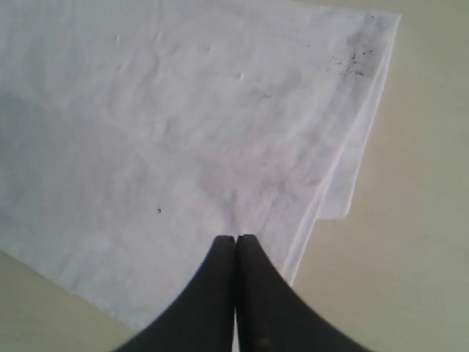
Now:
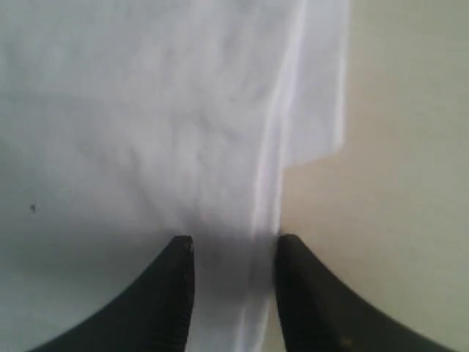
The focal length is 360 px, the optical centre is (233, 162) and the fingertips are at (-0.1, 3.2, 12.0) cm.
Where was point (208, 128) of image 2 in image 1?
[282, 191]
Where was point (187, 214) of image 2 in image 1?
[256, 232]
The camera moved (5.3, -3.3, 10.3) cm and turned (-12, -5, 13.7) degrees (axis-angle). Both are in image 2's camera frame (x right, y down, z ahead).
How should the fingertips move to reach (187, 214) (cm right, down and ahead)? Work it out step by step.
Same point in image 1: (256, 232)
Lens distortion: small
Without the rotation = (256, 232) rotated by (12, 5, -13.7) degrees = (294, 146)
Parallax in x = 294 − 187 = 107 px
Pixels from centre = 294 − 233 = 61 px
Depth = (focal length × move right − pixels from centre × move ahead) ÷ parallax = (360 × 5.3 − 61 × 10.3) ÷ 107 = (1908 − 628.3) ÷ 107 = 1279.7 ÷ 107 = 12.0 cm
Right of the camera = (x − centre x) × depth ÷ focal length = (187 − 233) × 12.0 ÷ 360 = -1.5 cm
Down from the camera = (y − centre y) × depth ÷ focal length = (214 − 162) × 12.0 ÷ 360 = 1.7 cm
From the fingertips = (right, down, depth) − fingertips = (-1.5, 1.7, 12.0) − (-0.1, 3.2, 12.0) = (-1.4, -1.5, 0.0) cm
Between the fingers? maybe
